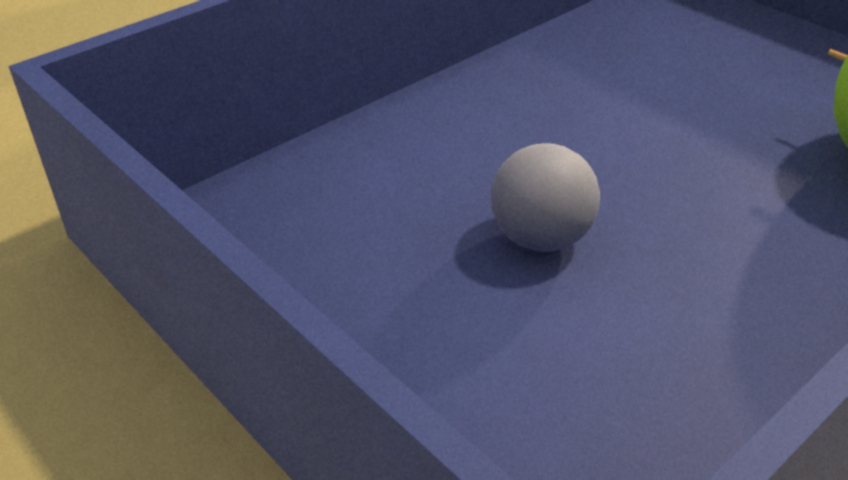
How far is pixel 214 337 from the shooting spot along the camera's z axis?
257 millimetres

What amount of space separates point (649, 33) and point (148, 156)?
0.876ft

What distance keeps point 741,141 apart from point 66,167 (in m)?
0.275

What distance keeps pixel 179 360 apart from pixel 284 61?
0.448ft

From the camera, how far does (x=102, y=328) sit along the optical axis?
0.309m

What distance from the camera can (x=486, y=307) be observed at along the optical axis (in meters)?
0.311

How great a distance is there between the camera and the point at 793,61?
44.2 cm

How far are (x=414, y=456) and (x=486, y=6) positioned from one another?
0.301 metres

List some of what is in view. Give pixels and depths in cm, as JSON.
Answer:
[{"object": "ball", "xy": [545, 197], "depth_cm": 30.7}]

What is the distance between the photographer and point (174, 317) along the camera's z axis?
0.919ft

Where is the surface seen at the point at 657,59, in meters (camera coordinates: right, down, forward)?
(0.117, -0.091, 0.445)

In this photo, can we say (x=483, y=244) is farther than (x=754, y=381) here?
Yes

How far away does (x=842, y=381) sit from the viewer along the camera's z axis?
0.627 feet

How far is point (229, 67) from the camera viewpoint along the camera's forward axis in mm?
351

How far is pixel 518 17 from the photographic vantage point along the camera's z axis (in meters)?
0.459

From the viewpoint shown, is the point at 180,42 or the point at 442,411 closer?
the point at 442,411

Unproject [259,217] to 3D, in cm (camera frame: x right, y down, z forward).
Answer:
(-6.5, -0.9, 35.0)

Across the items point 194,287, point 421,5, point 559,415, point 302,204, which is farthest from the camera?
point 421,5
